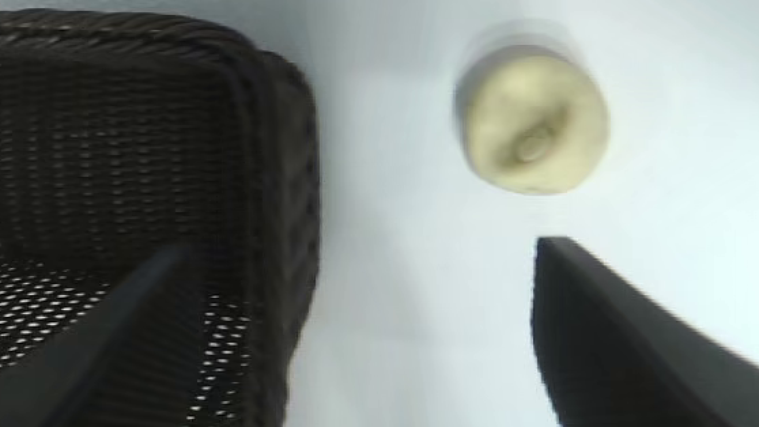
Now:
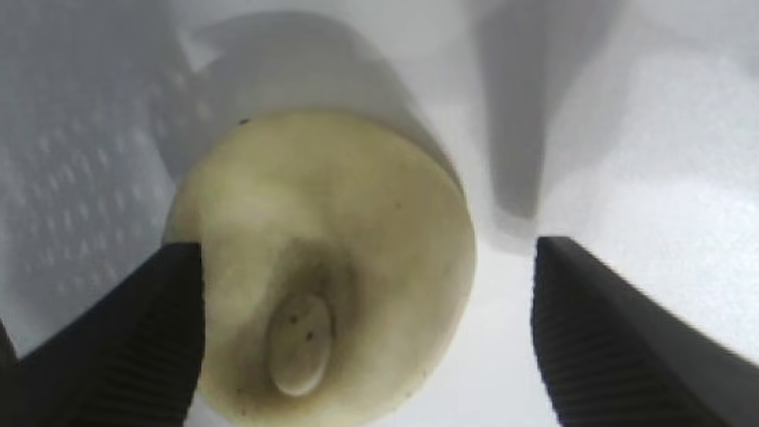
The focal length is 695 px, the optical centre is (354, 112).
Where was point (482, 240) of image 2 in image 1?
[613, 138]
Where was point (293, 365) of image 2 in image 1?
[531, 150]
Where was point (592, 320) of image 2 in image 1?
on the gripper
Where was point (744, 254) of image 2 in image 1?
[745, 145]
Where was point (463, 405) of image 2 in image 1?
[593, 244]
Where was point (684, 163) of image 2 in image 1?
[715, 95]
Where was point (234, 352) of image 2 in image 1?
[497, 153]
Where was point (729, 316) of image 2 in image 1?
[739, 181]
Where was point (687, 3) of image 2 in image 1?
[714, 19]
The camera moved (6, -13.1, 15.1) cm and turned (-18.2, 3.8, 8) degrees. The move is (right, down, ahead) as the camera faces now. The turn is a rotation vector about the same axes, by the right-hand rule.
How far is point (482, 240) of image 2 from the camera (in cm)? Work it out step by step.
Match in image 1: (613, 138)
Lens distortion: small
Corrected for the turn = (613, 138) rotated by (18.2, -3.8, -8) degrees = (558, -120)
Parallax in y = -120 - 240 = -360 px
Pixels from centre = -120 - 112 = -232 px
Depth = (focal length * move down - pixels from centre * move ahead) / parallax = (695 * (-13.1) - (-232) * 15.1) / (-360) = (-9104.5 - (-3503.2)) / (-360) = -5601.3 / (-360) = 15.6 cm
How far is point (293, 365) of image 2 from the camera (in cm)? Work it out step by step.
Match in image 1: (531, 150)
Lens distortion: small
Corrected for the turn = (531, 150) rotated by (18.2, -3.8, -8) degrees = (476, -96)
Parallax in y = -96 - 365 = -461 px
Pixels from centre = -96 - 112 = -208 px
Depth = (focal length * move down - pixels from centre * move ahead) / parallax = (695 * (-13.1) - (-208) * 15.1) / (-461) = (-9104.5 - (-3140.8)) / (-461) = -5963.7 / (-461) = 12.9 cm
